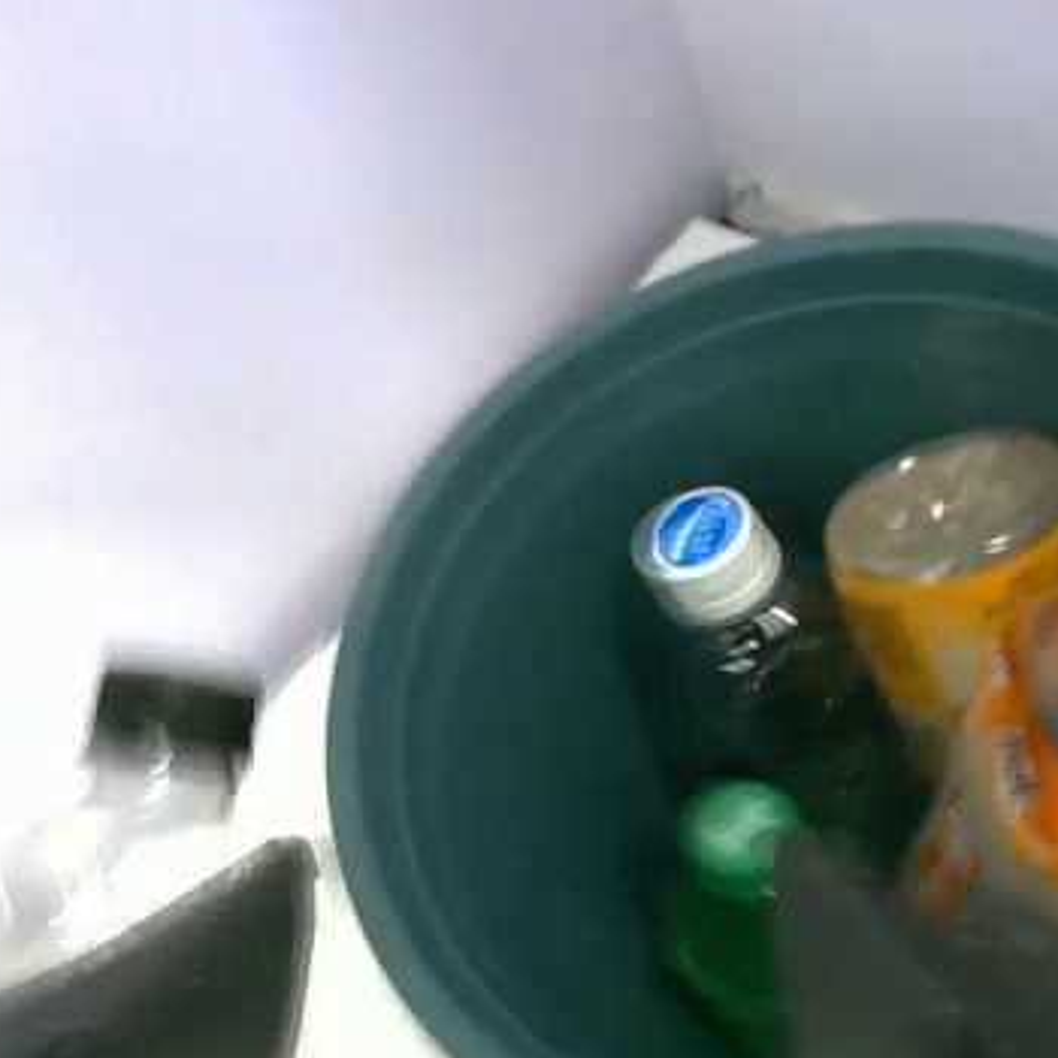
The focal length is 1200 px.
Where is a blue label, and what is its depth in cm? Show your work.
Location: (696, 530)
Opposite edges: (654, 532), (739, 532)
Apparent size = 739 − 654 = 85 px
Real size ≈ 2.1 cm
Distance from the camera = focal length × real size / apparent size = 1200 × 2.1 / 85 = 29.6 cm
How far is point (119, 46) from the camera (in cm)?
43.8
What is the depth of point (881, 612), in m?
0.29
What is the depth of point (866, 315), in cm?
30.3
